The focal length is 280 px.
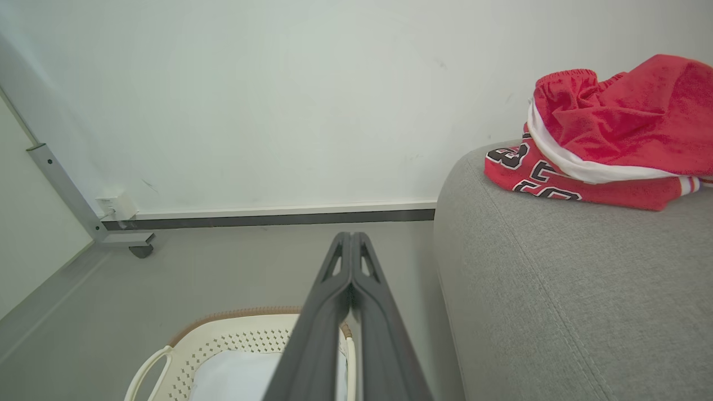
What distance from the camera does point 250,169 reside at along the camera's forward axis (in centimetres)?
82.3

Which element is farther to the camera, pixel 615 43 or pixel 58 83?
pixel 58 83

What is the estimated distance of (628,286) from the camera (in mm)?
205

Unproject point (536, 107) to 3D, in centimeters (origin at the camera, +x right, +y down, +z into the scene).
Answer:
(21.5, -11.1, 33.6)

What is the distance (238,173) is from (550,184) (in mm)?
778

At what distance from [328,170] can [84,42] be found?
689 mm

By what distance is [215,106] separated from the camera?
73.3 centimetres

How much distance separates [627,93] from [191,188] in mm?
1011

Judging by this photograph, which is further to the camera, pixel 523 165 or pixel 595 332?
pixel 523 165

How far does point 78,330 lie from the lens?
630 millimetres

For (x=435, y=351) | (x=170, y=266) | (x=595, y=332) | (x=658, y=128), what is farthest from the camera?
(x=170, y=266)

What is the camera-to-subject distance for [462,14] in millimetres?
586

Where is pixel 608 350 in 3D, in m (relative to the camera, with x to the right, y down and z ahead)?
(0.181, 0.106, 0.181)

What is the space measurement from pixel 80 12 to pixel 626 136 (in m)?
1.069

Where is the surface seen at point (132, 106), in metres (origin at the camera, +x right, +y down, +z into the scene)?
(-0.613, -0.257, 0.750)

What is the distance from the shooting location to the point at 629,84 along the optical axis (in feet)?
0.918

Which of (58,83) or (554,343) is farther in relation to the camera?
(58,83)

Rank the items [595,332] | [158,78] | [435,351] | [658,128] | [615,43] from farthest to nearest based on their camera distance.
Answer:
[158,78], [615,43], [435,351], [658,128], [595,332]

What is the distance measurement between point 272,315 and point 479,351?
0.326 meters

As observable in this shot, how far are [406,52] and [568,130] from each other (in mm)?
440

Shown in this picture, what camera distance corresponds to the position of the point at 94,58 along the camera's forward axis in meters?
0.690

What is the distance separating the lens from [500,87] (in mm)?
649

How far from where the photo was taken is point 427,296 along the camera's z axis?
62.4cm
